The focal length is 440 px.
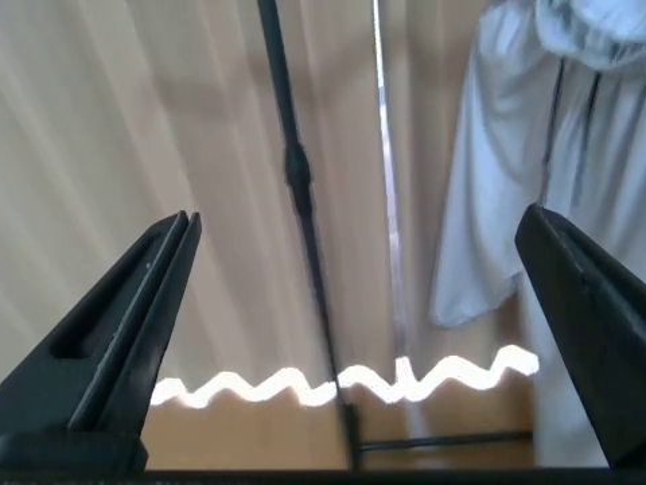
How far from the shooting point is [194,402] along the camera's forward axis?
131.7 cm

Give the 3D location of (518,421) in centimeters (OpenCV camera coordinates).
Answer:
(50.0, 45.8, 110.9)

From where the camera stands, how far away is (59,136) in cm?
82.9

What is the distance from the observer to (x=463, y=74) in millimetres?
734

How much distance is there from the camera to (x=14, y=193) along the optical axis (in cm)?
90.7

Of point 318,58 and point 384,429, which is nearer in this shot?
point 318,58

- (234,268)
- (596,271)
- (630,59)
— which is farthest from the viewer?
(234,268)

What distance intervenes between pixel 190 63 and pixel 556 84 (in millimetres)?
565

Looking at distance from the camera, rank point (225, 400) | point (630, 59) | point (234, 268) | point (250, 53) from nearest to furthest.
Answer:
point (630, 59) → point (250, 53) → point (234, 268) → point (225, 400)

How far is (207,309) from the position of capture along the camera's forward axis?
1118 mm

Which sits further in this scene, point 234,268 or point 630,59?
point 234,268

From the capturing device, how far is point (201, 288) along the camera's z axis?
1.07 meters

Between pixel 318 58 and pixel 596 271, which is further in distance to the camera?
pixel 318 58

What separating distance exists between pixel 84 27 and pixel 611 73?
0.76m

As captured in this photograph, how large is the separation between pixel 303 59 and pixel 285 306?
594 millimetres

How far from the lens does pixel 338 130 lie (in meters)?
0.81

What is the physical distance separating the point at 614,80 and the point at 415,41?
0.36m

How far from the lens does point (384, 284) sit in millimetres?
1036

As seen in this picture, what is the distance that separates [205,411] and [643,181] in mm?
1231

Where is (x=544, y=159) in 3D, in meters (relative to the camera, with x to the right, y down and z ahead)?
(0.280, -0.105, 0.553)

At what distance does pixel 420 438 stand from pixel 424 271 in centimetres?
44.5

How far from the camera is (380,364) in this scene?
1235mm

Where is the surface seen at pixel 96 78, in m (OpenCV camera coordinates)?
(-0.400, -0.288, 0.764)
